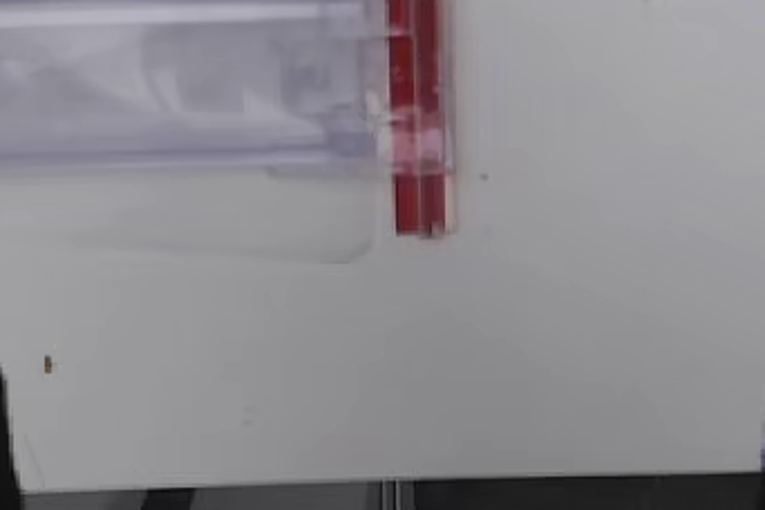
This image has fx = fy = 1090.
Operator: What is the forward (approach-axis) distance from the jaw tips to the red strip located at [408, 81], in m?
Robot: ~0.100 m
